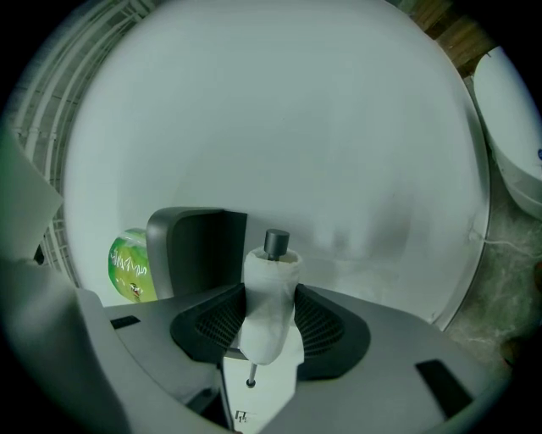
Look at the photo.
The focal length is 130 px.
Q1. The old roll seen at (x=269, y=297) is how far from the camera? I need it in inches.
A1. 2.5in

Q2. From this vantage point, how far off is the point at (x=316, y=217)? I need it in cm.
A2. 14.0cm

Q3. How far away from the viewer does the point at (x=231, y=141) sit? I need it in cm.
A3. 12.8cm

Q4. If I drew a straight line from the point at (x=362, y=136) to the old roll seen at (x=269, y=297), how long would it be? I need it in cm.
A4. 18.4cm

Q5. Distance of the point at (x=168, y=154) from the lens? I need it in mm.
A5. 131mm

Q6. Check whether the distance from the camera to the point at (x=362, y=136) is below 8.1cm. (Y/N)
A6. N

